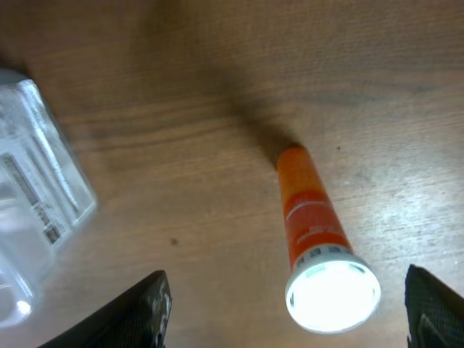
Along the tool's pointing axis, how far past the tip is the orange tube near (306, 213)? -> 5.3 cm
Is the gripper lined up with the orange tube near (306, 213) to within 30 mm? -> Yep
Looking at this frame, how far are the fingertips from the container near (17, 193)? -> 15.5 cm
